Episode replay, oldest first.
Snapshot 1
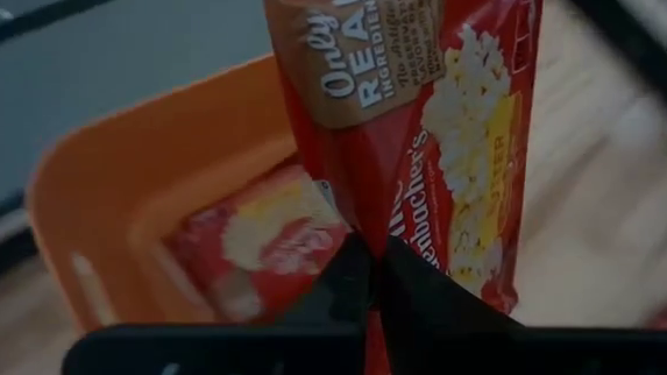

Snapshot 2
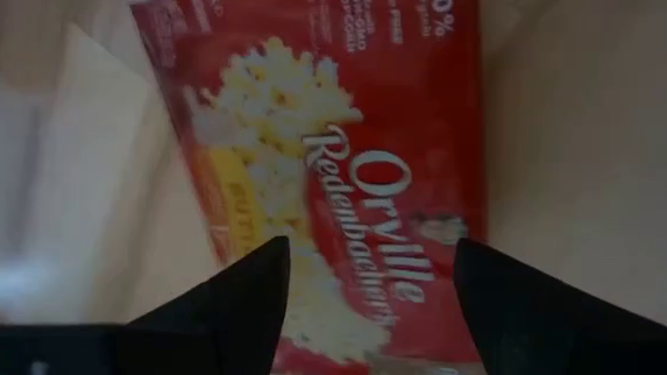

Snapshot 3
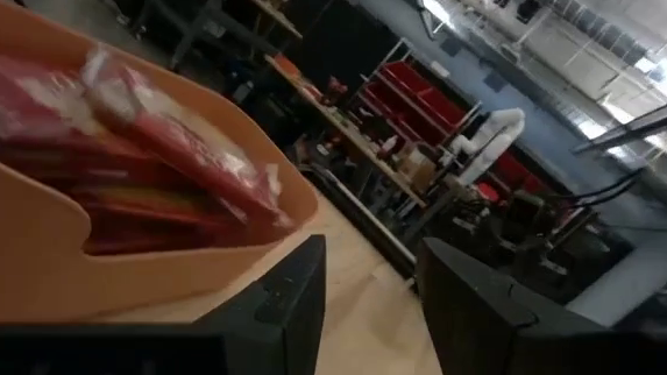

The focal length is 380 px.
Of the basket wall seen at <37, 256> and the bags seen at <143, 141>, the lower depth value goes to the basket wall.
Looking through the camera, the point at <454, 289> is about 80 mm away.
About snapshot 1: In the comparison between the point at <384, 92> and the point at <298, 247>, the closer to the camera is the point at <384, 92>.
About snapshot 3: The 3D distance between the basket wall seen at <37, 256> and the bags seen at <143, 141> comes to 99 mm.
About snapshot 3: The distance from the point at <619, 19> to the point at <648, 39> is 306 mm.
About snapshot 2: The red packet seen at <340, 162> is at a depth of 126 mm.
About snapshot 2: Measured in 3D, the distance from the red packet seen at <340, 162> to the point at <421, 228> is 36 mm.
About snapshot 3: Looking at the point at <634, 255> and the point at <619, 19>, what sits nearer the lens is the point at <619, 19>.
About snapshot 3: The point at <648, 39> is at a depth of 3288 mm.
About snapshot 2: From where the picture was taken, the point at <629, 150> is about 114 mm away.
